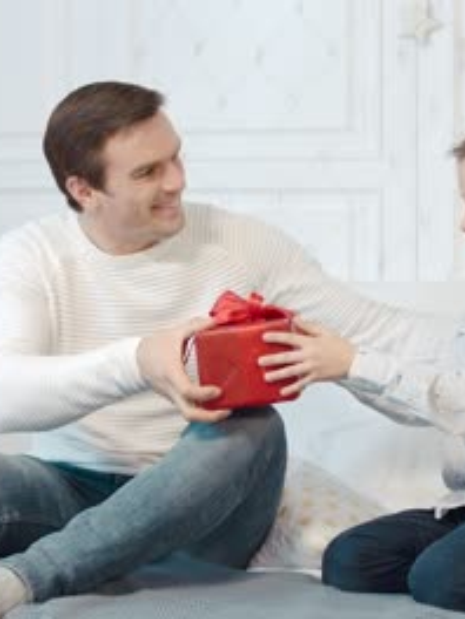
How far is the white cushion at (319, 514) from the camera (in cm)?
252.3
